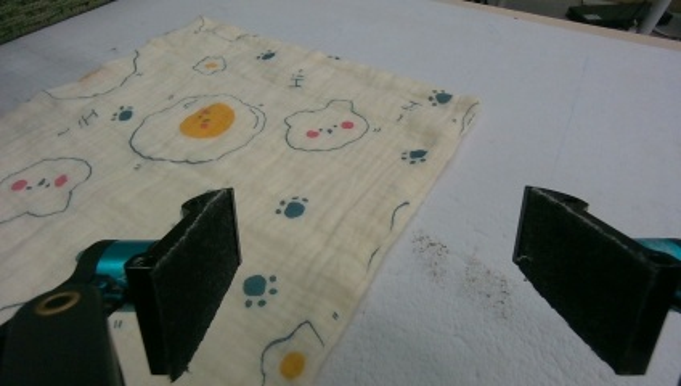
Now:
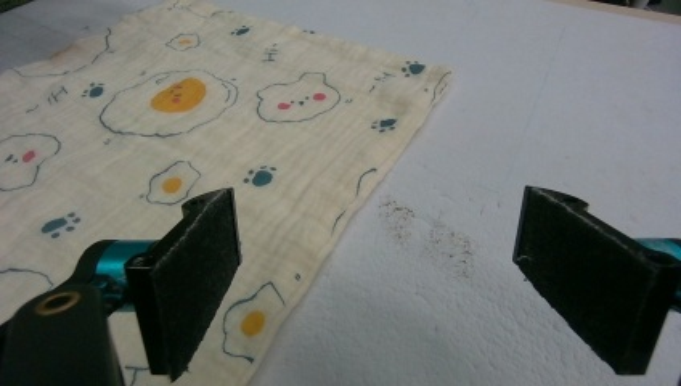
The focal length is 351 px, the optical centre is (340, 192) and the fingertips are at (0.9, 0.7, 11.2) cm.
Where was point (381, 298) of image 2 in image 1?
[419, 339]
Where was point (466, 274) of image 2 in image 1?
[505, 315]
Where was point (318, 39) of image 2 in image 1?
[344, 65]
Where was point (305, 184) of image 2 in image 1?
[338, 217]
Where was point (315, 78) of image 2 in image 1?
[342, 105]
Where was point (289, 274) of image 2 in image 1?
[327, 312]
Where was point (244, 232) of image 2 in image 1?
[279, 266]
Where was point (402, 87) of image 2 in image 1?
[429, 117]
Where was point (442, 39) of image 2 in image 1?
[467, 68]
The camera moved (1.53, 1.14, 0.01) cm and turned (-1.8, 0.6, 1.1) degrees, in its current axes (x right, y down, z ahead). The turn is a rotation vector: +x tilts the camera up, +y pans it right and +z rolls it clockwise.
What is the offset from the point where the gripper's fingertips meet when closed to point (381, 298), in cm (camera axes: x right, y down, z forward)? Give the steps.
In image 1: (419, 339)
Lens distortion: small
Corrected for the turn = (419, 339) rotated by (1.8, -0.6, -1.1) degrees = (417, 324)
Parallax in x = 417 - 381 = 36 px
Pixels from centre = 417 - 340 = 77 px
Depth = (focal length * move right - pixels from centre * move ahead) / parallax = (351 * 1.53 - 77 * 0.01) / 36 = (537.03 - 0.77) / 36 = 536.26 / 36 = 14.9 cm
Right of the camera = (x - centre x) * depth / focal length = (381 - 340) * 14.9 / 351 = 1.7 cm
Down from the camera = (y - centre y) * depth / focal length = (298 - 192) * 14.9 / 351 = 4.5 cm
From the fingertips = (right, down, depth) - fingertips = (1.7, 4.5, 14.9) - (0.9, 0.7, 11.2) = (0.8, 3.8, 3.7) cm
Would the fingertips close on that exact spot? no
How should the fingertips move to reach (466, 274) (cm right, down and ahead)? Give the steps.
In image 1: (505, 315)
Lens distortion: small
Corrected for the turn = (505, 315) rotated by (1.8, -0.6, -1.1) degrees = (501, 299)
Parallax in x = 501 - 466 = 35 px
Pixels from centre = 501 - 340 = 161 px
Depth = (focal length * move right - pixels from centre * move ahead) / parallax = (351 * 1.53 - 161 * 0.01) / 35 = (537.03 - 1.61) / 35 = 535.42 / 35 = 15.3 cm
Right of the camera = (x - centre x) * depth / focal length = (466 - 340) * 15.3 / 351 = 5.5 cm
Down from the camera = (y - centre y) * depth / focal length = (274 - 192) * 15.3 / 351 = 3.6 cm
From the fingertips = (right, down, depth) - fingertips = (5.5, 3.6, 15.3) - (0.9, 0.7, 11.2) = (4.6, 2.9, 4.1) cm
Would the fingertips close on that exact spot? no
